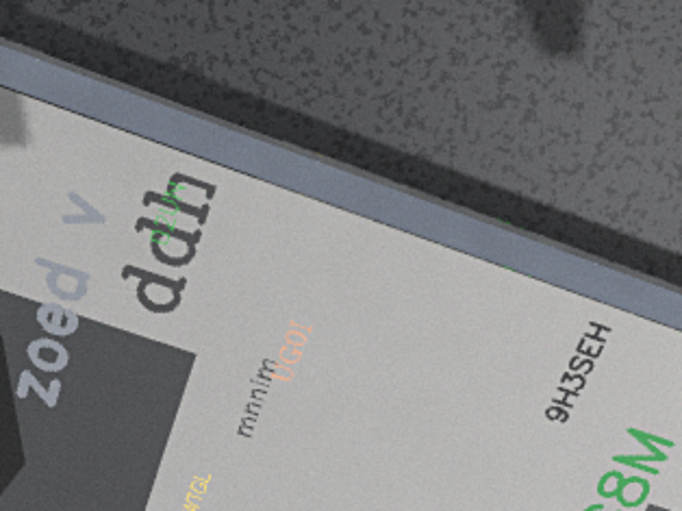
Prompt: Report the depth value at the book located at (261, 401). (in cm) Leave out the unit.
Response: 18.3

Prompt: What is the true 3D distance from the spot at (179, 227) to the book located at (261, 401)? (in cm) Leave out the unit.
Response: 4.0

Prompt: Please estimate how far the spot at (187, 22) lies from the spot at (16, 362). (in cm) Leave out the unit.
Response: 7.6

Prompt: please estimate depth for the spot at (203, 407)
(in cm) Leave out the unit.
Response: 18.5

